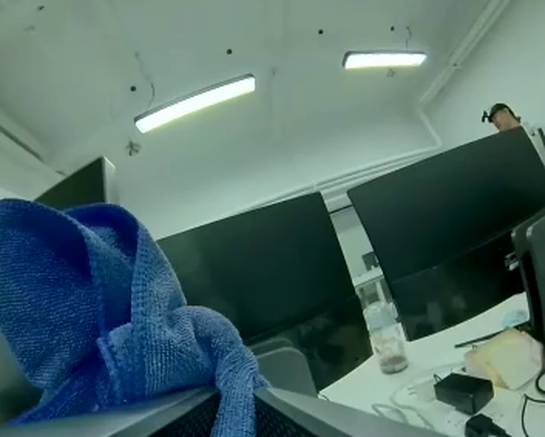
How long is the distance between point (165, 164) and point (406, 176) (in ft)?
10.955

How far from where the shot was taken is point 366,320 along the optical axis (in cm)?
53.7

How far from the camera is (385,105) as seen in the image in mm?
3623

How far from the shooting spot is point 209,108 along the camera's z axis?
2.781 meters

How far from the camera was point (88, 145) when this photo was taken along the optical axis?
2.200 metres

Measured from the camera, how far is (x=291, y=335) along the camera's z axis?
386mm

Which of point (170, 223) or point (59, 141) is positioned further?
point (170, 223)

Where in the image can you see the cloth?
[136, 334]

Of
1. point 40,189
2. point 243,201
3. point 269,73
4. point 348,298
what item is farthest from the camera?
point 243,201

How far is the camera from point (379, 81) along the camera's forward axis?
3.195 metres

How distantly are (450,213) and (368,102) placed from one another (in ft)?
12.170

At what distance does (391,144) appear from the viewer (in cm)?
341.1

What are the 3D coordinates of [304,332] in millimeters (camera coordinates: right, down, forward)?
(64, 206, 393)

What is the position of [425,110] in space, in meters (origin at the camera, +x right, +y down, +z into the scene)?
(2.451, -1.816, 3.475)

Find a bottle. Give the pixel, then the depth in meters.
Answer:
(380,326), 0.521 meters

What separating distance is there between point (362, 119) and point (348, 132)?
0.351 m

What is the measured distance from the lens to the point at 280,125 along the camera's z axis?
3.436 m

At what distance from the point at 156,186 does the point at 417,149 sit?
154.47 inches

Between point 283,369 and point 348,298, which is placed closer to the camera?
point 283,369
